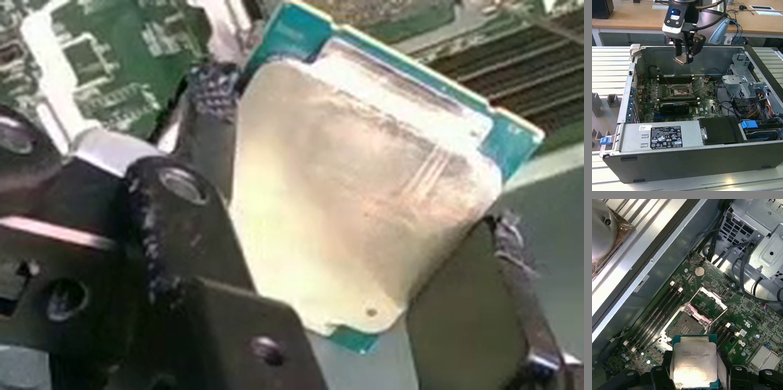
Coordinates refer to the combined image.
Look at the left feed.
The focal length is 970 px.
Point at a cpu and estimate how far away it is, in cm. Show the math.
Location: (363, 164)
Edges: (235, 125), (451, 242)
Size in the image = sqrt((451 - 235)^2 + (242 - 125)^2) = 246 px
Actual size: about 3.9 cm
Depth = focal length * actual size / size in the image = 970 * 3.9 / 246 = 15.4 cm
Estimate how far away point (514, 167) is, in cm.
14.6
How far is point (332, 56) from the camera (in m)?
0.136
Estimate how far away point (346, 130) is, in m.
0.140
